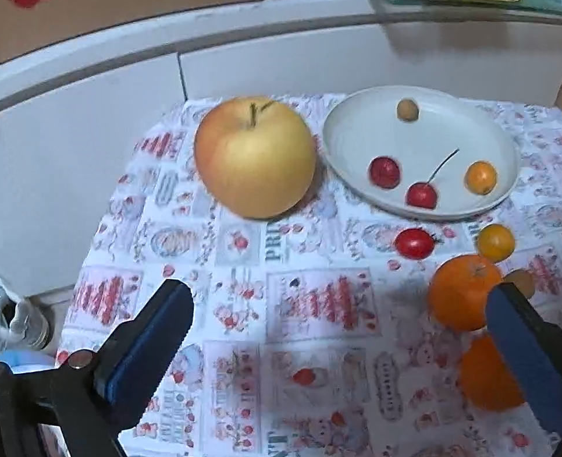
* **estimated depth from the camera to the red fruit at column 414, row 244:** 24 centimetres
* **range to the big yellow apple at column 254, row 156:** 23 centimetres
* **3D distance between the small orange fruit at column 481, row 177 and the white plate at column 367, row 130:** 13 centimetres
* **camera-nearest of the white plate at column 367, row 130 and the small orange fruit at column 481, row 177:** the small orange fruit
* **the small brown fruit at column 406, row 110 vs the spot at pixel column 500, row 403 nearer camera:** the spot at pixel column 500, row 403
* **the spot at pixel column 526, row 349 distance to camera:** 7 centimetres
